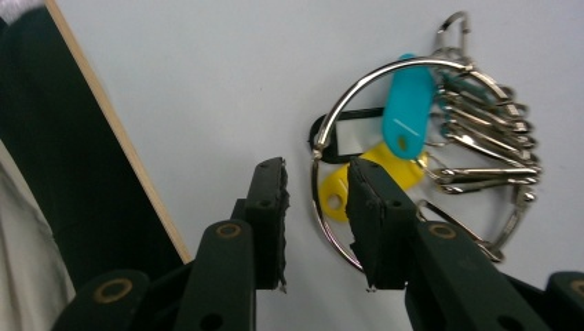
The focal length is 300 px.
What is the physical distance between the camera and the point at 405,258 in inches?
2.90

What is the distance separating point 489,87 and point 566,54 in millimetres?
46

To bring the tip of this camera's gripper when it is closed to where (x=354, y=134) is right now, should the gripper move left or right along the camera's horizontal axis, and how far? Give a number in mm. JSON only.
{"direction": "right", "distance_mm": 19}

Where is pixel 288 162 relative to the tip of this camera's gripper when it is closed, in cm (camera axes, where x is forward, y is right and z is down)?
(2.1, -1.0, -0.8)

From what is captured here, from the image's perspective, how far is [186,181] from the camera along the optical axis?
13.5cm

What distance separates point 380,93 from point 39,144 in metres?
0.25

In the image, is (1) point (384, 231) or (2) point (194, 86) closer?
(1) point (384, 231)

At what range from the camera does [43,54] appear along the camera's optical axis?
0.780 feet

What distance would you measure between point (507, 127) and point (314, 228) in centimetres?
8.6

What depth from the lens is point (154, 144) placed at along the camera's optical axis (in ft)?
0.45

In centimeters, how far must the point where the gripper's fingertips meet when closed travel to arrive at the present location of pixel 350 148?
2.9

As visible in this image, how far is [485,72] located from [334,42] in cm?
6.9

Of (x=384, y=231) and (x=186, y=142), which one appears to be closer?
(x=384, y=231)

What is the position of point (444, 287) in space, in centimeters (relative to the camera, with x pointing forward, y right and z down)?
(5.5, 2.8, 2.3)

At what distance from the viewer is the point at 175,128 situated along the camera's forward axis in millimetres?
138

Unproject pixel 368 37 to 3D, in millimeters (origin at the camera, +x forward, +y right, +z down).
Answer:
(137, 35, -59)

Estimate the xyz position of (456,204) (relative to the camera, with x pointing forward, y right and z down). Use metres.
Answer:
(0.122, 0.068, 0.016)

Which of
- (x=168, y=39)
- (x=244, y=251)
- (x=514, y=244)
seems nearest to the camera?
(x=244, y=251)

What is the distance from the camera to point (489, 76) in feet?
0.43

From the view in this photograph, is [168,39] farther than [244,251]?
Yes

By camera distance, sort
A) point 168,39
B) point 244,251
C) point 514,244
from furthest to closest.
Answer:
1. point 168,39
2. point 514,244
3. point 244,251

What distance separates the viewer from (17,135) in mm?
225

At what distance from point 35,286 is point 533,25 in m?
0.32

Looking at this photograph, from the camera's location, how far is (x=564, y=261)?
12.1 cm

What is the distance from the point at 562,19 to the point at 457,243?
5.37 inches

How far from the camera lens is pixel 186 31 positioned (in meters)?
0.14

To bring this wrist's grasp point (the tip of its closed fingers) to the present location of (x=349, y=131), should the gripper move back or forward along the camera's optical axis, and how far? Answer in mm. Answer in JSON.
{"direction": "forward", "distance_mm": 19}
